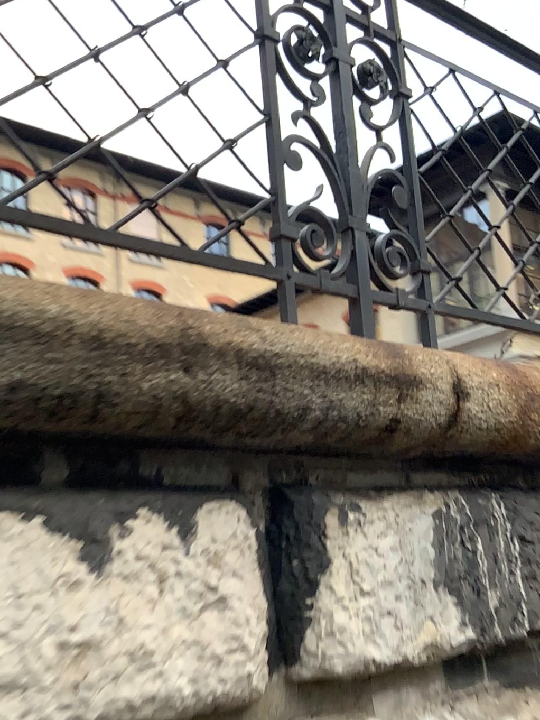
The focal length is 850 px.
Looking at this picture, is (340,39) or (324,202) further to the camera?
(340,39)

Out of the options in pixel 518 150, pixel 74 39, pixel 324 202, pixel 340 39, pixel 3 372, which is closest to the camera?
pixel 3 372

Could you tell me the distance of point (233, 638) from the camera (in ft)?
4.03

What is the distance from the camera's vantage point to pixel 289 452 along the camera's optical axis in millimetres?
1430

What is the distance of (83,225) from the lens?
4.44 ft

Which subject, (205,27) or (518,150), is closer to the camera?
(205,27)

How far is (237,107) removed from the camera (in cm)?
165

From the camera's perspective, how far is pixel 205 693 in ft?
3.89

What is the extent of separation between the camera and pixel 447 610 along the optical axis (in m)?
1.54

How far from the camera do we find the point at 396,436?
1475 mm

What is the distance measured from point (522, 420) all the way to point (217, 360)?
0.74m

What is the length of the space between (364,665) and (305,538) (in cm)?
23

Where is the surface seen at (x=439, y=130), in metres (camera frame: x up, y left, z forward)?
(0.55, -0.41, 2.08)

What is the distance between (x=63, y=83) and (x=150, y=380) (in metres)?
0.59

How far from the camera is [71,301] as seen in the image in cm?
107

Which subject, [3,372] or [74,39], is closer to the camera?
[3,372]

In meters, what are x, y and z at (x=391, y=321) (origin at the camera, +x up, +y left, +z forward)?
(0.08, -0.26, 1.80)

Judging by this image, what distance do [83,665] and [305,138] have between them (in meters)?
1.13

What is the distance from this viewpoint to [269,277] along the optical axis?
1.60m

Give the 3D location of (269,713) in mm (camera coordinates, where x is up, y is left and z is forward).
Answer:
(-560, 1, 1323)

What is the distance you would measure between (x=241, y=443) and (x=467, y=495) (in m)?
0.59

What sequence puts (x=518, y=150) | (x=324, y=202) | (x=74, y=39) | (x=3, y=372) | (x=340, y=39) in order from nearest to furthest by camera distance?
(x=3, y=372) → (x=74, y=39) → (x=324, y=202) → (x=340, y=39) → (x=518, y=150)

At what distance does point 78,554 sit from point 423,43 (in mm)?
1602
